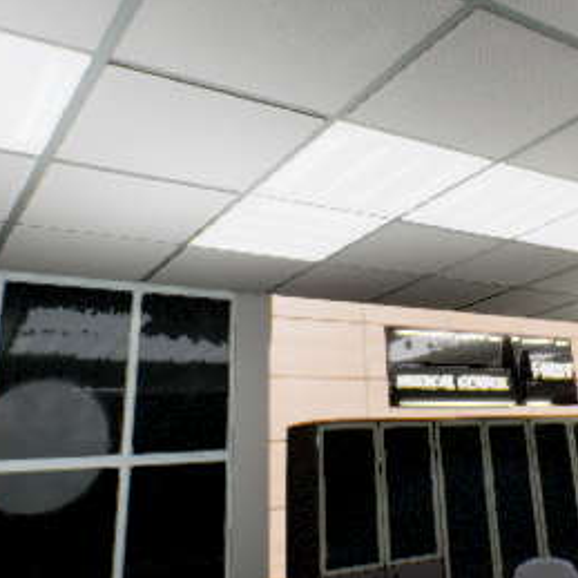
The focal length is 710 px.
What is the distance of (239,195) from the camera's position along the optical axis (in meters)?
4.13

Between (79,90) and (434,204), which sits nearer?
(79,90)

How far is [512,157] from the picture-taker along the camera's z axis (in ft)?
11.8

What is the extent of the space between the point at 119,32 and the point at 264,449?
12.9 feet

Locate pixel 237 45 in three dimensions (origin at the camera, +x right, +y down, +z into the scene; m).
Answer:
(-0.18, -0.92, 2.67)

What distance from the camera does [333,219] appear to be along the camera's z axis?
448cm

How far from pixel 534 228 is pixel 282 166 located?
1.99 m

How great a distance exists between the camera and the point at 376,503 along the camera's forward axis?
5.63 m

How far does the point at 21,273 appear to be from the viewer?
18.0 ft

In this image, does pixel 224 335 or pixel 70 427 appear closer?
pixel 70 427

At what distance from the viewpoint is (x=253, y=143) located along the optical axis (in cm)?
347

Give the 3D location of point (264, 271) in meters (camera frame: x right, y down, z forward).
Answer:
(-0.14, -0.16, 5.55)

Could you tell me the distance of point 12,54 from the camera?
9.15ft

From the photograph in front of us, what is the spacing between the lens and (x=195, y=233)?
4.74 m

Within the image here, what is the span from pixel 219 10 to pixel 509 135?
159 cm

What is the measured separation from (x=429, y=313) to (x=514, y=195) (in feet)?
9.85

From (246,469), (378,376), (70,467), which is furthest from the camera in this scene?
(378,376)

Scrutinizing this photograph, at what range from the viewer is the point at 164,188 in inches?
158

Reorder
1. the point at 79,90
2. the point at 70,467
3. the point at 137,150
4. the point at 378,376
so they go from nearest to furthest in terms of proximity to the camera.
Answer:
1. the point at 79,90
2. the point at 137,150
3. the point at 70,467
4. the point at 378,376

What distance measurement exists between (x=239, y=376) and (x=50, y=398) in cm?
133

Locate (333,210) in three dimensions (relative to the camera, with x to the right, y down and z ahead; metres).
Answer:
(0.29, -0.49, 4.34)

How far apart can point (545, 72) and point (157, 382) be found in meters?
3.90

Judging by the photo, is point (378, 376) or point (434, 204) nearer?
point (434, 204)
